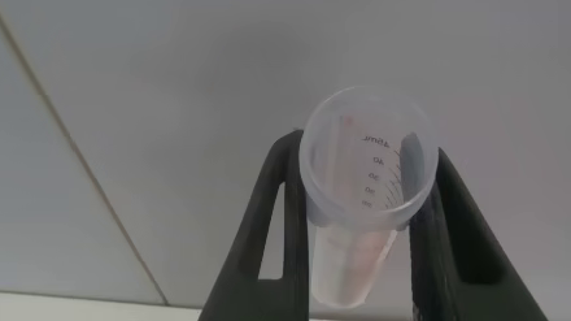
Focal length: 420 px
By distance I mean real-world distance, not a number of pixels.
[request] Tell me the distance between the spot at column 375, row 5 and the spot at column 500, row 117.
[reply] 8.1 cm
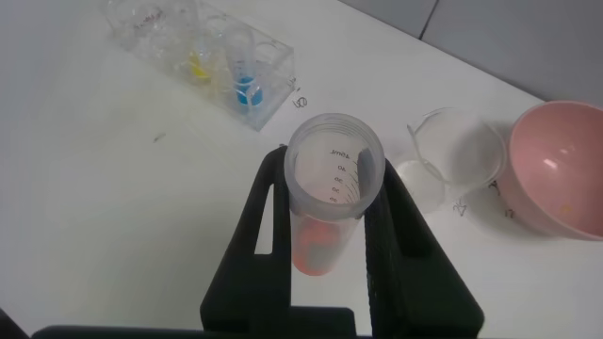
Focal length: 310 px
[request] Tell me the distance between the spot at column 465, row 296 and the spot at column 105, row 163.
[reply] 40.8 cm
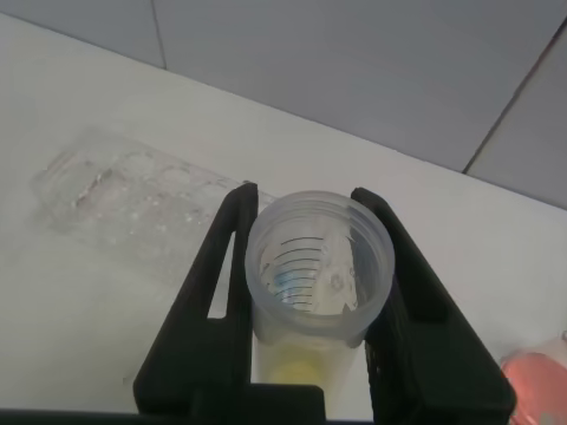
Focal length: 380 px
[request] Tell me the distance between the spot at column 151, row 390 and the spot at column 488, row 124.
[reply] 40.5 cm
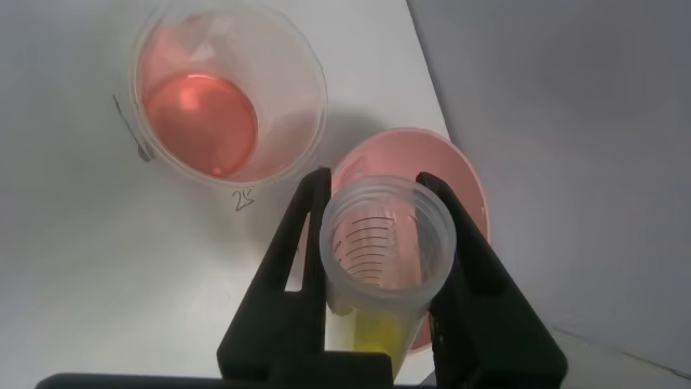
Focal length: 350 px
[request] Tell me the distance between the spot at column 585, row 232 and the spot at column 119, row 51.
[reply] 35.8 cm
